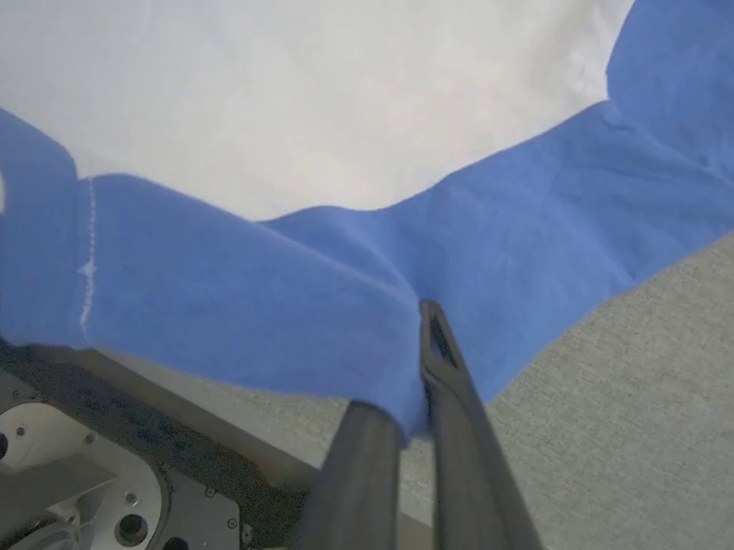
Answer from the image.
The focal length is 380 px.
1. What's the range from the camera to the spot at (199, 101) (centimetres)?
approximately 14.9 cm
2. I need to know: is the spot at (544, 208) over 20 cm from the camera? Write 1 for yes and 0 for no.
0
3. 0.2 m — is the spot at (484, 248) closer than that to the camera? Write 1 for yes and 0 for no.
1
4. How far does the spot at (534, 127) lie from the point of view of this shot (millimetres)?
approximately 143 mm
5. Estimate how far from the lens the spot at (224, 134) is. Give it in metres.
approximately 0.146 m
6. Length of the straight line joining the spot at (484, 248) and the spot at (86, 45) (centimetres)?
approximately 17.3 cm
